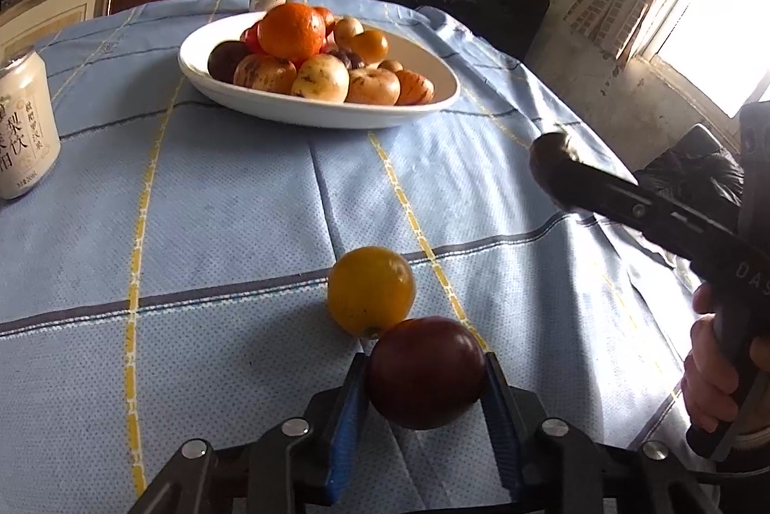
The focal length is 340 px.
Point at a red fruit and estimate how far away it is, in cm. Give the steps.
Position in the image: (427, 365)
Endpoints: (367, 373), (484, 373)
Size in pixels = 484 - 367 = 117 px
True size ≈ 3.9 cm
Distance = focal length × true size / size in pixels = 340 × 3.9 / 117 = 11.3 cm
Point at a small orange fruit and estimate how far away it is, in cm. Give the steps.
Position in the image: (371, 289)
Endpoints: (371, 246), (371, 337)
Size in pixels = 337 - 246 = 91 px
True size ≈ 3.5 cm
Distance = focal length × true size / size in pixels = 340 × 3.5 / 91 = 13.1 cm
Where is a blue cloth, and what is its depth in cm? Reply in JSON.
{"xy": [250, 208], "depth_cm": 16.6}
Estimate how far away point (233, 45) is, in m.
0.186
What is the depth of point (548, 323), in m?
0.192
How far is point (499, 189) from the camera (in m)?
0.263
